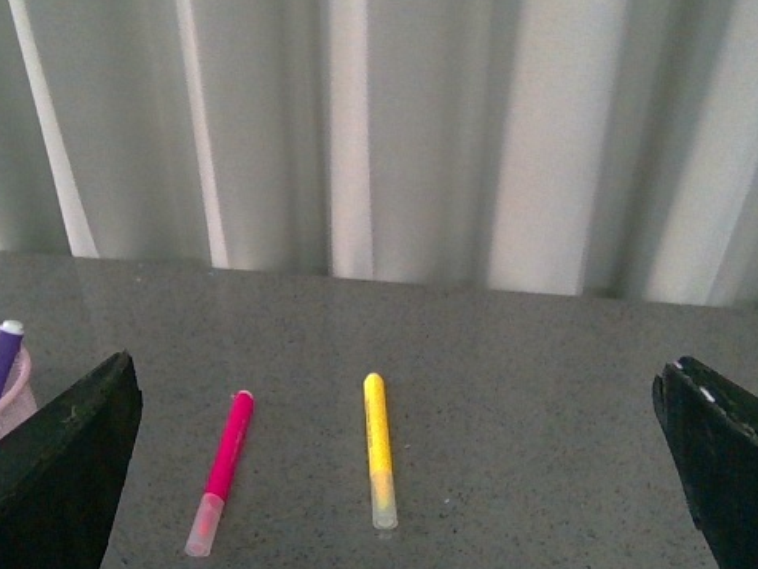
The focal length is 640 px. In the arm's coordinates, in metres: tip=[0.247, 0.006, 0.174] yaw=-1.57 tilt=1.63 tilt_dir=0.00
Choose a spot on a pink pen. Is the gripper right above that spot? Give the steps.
Pink pen: at (220, 478)
Where the gripper would land: below the image
Gap right in the image ≈ -0.093 m
Gap up in the image ≈ 0.227 m
Image right, in the arm's axes = (cos(yaw), sin(yaw)) = (cos(-1.57), sin(-1.57)) = (0.001, -1.000)
Image up, in the arm's axes = (-sin(yaw), cos(yaw)) = (1.000, 0.001)
Move = gap right × image right + gap up × image up = -0.093 × (0.001, -1.000) + 0.227 × (1.000, 0.001) = (0.227, 0.093) m
New position = tip + move = (0.247, 0.006) + (0.227, 0.093) = (0.474, 0.099) m
Distance to move = √(0.227² + 0.093²) = 0.245 m
Lined up (within 0.02 m)? 0.245 ≥ 0.02, so no
